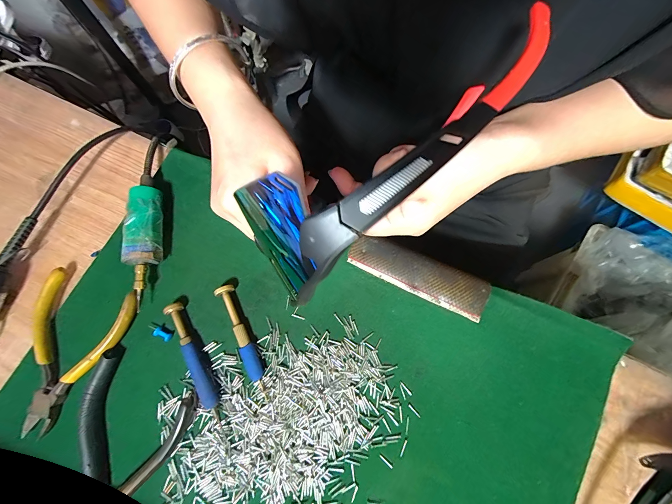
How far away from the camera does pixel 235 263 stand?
26.1cm

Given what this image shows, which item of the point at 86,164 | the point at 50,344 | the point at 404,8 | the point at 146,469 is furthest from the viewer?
the point at 86,164

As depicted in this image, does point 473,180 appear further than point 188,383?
No

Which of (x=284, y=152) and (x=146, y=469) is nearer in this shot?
(x=284, y=152)

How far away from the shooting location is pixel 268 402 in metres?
0.229

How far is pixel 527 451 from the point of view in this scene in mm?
218

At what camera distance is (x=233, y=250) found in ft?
0.868

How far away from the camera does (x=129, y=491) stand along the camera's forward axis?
0.688 feet

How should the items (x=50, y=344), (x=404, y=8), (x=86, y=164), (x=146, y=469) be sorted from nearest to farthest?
(x=404, y=8), (x=146, y=469), (x=50, y=344), (x=86, y=164)

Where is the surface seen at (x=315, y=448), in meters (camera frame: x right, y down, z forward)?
(-0.015, 0.148, 0.221)

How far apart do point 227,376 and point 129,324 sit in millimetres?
94

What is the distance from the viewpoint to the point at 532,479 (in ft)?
0.701

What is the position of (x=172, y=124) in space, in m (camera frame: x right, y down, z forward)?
(-0.604, -0.471, 1.088)

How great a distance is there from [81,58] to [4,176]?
1127 mm

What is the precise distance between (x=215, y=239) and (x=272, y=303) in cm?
7.9

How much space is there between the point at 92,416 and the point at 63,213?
186mm

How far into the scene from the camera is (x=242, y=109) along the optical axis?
0.185 meters

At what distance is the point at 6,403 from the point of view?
9.35 inches

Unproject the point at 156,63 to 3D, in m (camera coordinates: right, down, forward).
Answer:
(-0.692, -0.728, 1.136)

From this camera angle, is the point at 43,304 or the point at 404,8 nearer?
the point at 404,8

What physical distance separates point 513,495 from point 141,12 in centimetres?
44.1

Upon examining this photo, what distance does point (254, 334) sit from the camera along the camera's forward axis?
244mm

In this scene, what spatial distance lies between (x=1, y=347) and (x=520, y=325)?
444 mm
